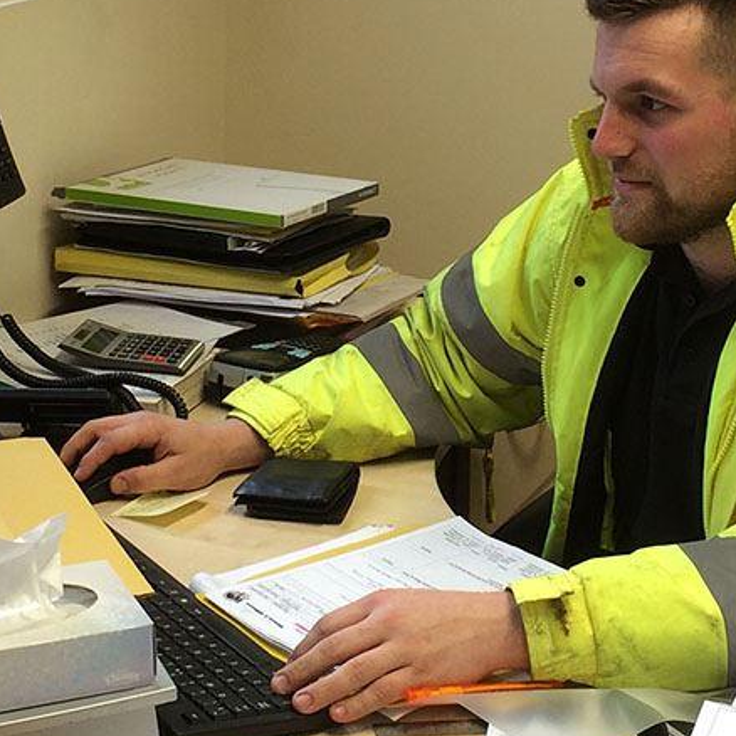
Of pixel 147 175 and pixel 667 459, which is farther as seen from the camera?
pixel 147 175

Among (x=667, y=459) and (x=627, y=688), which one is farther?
(x=667, y=459)

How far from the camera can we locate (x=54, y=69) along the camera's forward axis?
243 centimetres

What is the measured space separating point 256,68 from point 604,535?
4.15ft

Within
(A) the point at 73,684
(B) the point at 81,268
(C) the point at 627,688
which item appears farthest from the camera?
(B) the point at 81,268

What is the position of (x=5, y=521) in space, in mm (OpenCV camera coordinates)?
(-340, 144, 1586)

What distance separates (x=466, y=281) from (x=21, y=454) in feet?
1.87

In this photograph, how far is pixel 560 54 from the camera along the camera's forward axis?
8.68 ft

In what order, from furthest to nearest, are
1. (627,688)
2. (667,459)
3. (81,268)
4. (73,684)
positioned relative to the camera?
(81,268) → (667,459) → (627,688) → (73,684)

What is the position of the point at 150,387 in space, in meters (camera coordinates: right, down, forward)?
(-0.26, 0.02, 2.02)

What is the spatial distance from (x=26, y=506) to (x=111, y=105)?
3.53ft

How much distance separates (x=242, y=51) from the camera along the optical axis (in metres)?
2.88

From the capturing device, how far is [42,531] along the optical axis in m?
1.22

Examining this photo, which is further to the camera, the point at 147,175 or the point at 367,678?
the point at 147,175

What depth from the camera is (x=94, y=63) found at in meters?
2.53

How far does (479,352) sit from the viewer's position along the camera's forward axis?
1.97 meters

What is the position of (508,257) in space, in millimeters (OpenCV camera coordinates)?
(167, -131, 1963)

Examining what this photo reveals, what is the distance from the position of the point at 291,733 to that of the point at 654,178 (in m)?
0.72

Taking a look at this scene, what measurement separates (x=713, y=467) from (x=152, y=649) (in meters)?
0.70

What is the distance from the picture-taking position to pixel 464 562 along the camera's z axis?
1.64 metres

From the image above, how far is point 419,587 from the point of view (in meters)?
1.55

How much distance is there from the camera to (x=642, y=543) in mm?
1901

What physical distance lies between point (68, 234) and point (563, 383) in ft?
2.97
